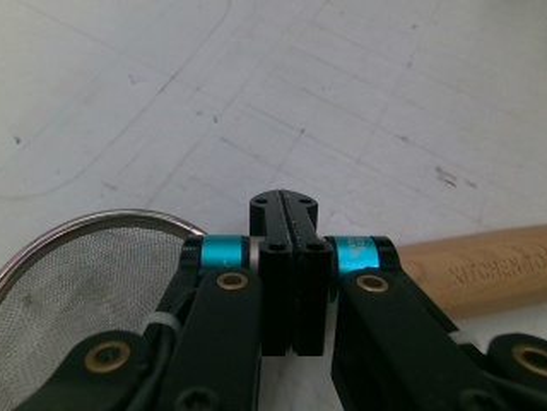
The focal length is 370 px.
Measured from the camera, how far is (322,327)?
0.254ft

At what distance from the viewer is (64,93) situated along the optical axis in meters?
0.133

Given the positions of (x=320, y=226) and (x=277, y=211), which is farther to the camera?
(x=320, y=226)

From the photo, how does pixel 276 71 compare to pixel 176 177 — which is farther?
pixel 276 71

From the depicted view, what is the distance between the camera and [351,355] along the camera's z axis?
6.7cm

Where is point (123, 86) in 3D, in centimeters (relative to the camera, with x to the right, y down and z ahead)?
(-5.8, -4.6, 13.9)

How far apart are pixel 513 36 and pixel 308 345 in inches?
7.63

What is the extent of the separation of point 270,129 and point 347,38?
0.221 ft

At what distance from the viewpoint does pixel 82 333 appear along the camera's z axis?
3.42 inches

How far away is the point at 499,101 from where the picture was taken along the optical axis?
0.545 ft

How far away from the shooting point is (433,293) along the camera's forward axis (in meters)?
0.090

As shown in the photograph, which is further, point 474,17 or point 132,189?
point 474,17

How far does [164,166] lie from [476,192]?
112 mm

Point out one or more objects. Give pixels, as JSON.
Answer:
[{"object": "mesh strainer", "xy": [69, 300]}]

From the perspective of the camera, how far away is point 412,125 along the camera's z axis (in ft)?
0.497

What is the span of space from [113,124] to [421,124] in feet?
0.391

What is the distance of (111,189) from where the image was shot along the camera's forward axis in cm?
11.8

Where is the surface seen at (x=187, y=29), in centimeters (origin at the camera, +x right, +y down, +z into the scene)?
(-3.8, -7.7, 16.0)
